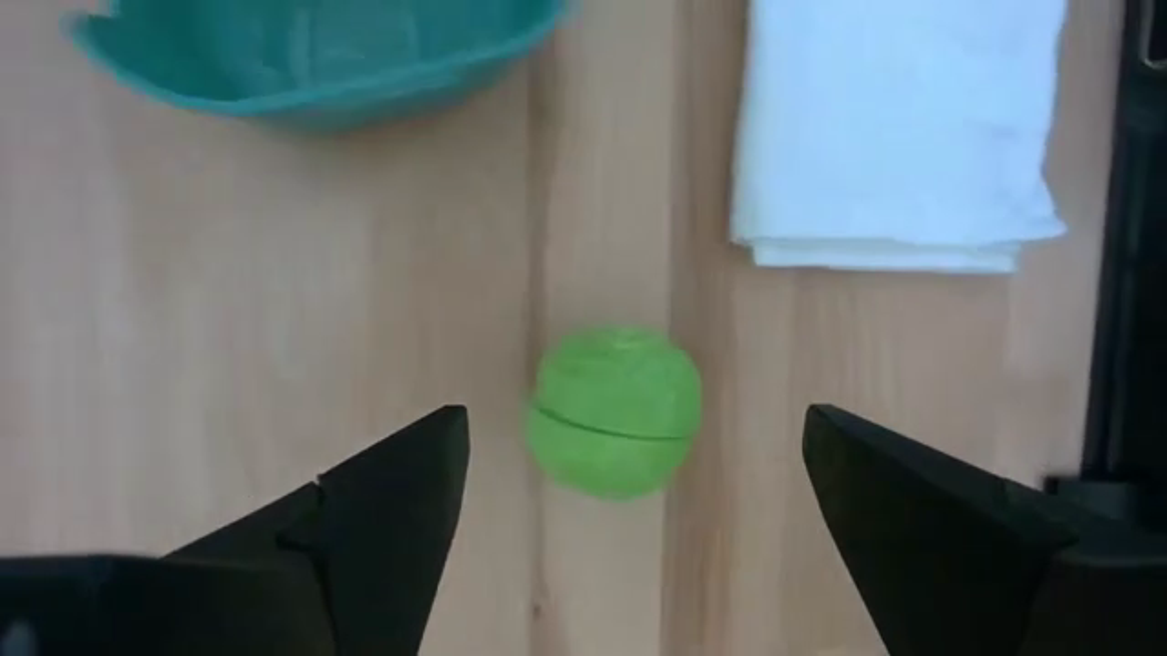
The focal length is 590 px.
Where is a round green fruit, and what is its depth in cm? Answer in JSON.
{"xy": [613, 410], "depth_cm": 15.5}
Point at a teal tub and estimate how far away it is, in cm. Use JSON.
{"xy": [312, 66], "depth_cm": 16.4}
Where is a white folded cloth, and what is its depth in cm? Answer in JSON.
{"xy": [896, 126], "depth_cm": 18.9}
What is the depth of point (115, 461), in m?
0.166
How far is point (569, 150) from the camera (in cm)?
18.4
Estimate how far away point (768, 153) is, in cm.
18.2
